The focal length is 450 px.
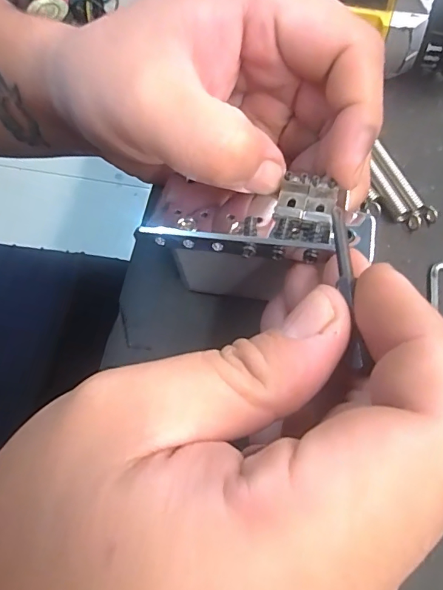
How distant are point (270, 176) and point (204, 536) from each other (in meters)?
0.123

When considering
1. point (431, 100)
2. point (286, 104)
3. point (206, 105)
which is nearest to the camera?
point (206, 105)

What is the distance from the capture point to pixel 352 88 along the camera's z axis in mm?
142

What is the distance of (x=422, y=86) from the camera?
0.234 metres

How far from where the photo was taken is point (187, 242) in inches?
6.15

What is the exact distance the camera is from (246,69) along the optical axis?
0.534 ft

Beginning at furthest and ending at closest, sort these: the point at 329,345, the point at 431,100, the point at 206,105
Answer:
the point at 431,100, the point at 206,105, the point at 329,345

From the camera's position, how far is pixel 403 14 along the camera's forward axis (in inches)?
7.45

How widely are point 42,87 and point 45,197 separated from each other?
3.568ft

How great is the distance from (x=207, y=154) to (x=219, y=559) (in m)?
0.111

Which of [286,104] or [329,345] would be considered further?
[286,104]

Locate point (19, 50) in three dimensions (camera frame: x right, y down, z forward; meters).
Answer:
(-0.090, -0.111, 0.202)

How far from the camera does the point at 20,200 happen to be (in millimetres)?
1186

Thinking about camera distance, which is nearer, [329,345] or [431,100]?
[329,345]

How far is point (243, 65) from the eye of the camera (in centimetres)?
16.1

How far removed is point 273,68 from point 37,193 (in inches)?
45.25

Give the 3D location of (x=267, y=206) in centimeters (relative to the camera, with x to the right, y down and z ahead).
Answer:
(1.9, -3.5, 17.3)

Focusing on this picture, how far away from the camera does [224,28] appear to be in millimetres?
145

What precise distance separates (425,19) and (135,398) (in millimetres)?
202

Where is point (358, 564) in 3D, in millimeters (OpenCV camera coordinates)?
(21, 41, 69)

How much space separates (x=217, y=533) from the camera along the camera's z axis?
72 millimetres

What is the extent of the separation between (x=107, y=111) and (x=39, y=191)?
1.131 meters
